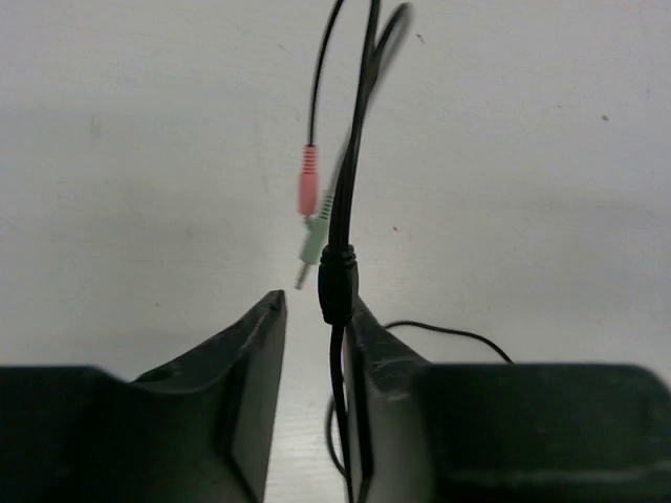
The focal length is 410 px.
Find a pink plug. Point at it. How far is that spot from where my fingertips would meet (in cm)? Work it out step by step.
Where the fingertips would meet: pixel (312, 301), depth ≈ 14.9 cm
Pink plug: pixel (308, 183), depth ≈ 31.2 cm
Forward = object depth − fingertip depth = 31.2 − 14.9 = 16.3 cm
Right of the fingertips ≈ -0.9 cm
Down from the fingertips ≈ -7.1 cm
Distance = √(forward² + right² + down²) = √(16.3² + (-0.9)² + (-7.1)²) = 17.8 cm
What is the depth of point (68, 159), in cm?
27.5
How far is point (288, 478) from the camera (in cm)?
27.7
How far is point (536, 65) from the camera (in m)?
0.40
